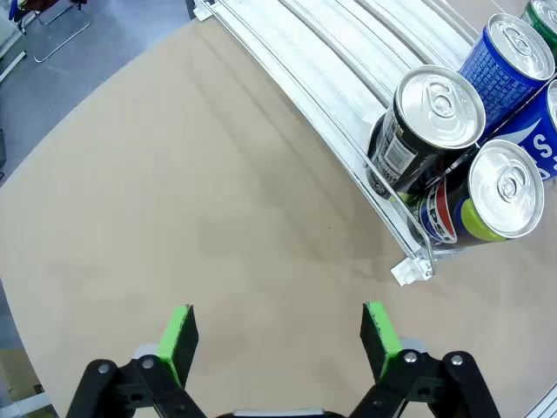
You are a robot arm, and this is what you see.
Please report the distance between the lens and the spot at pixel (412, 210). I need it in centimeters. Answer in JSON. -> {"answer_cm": 23.1}
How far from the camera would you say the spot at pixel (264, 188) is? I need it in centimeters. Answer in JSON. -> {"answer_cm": 27.5}
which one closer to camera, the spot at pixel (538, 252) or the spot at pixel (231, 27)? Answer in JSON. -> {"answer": "spot at pixel (538, 252)"}
